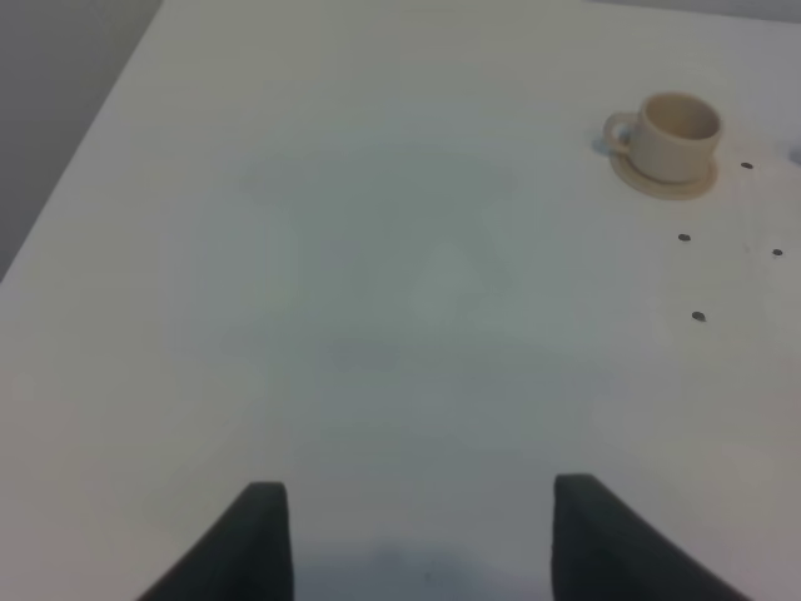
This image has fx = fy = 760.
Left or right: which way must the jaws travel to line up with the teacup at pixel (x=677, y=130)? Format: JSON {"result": "right"}
